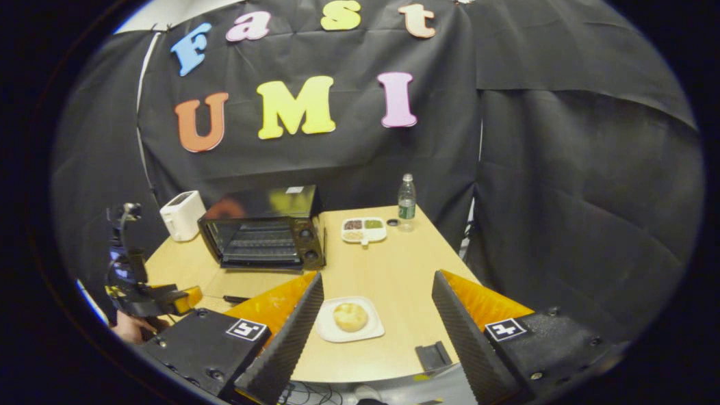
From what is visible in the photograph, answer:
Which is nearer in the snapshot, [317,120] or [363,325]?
[363,325]

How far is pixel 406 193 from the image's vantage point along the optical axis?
705 mm

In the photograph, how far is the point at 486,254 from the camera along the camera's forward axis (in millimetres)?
1001

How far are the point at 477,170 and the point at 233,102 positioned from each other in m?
1.272

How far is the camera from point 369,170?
39.73 inches

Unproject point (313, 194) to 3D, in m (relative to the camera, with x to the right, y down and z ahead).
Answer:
(-0.142, -0.026, 0.662)

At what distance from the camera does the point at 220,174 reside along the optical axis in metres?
0.900

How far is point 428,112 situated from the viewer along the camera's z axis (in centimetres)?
94.0

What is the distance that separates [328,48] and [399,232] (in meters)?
0.991

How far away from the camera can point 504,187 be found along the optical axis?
83.3 cm

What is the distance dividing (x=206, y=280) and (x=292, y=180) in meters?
0.628

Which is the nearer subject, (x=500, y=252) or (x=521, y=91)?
(x=521, y=91)

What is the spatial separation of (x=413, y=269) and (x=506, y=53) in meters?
1.092

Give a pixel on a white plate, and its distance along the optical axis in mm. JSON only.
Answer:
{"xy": [330, 331], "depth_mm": 389}

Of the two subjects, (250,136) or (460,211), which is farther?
(460,211)

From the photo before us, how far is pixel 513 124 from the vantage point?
712mm

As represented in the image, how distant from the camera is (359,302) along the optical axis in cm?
46.8

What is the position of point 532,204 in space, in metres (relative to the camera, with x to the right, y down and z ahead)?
(0.691, 0.019, 0.681)
